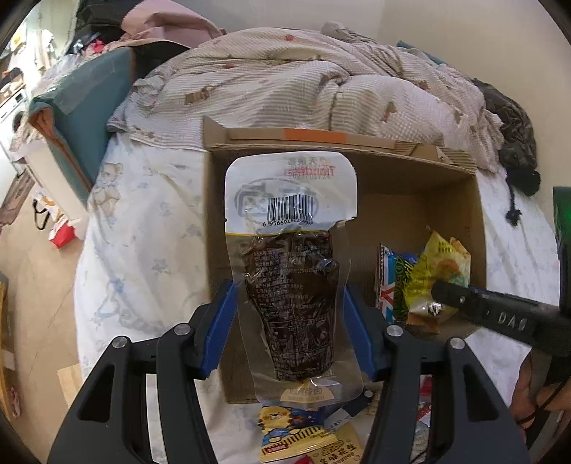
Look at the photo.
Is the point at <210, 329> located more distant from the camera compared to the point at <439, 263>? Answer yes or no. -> no
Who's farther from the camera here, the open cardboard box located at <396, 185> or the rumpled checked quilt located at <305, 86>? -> rumpled checked quilt
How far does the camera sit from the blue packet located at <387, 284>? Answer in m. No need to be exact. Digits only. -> 0.21
